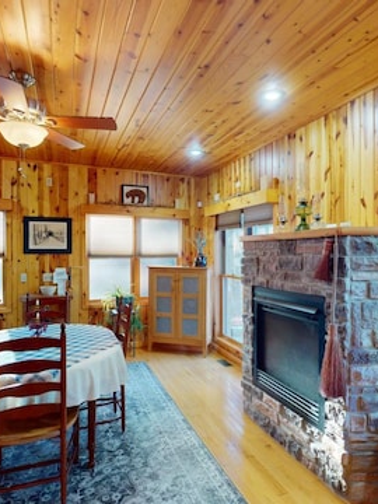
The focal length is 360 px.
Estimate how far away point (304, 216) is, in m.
2.896
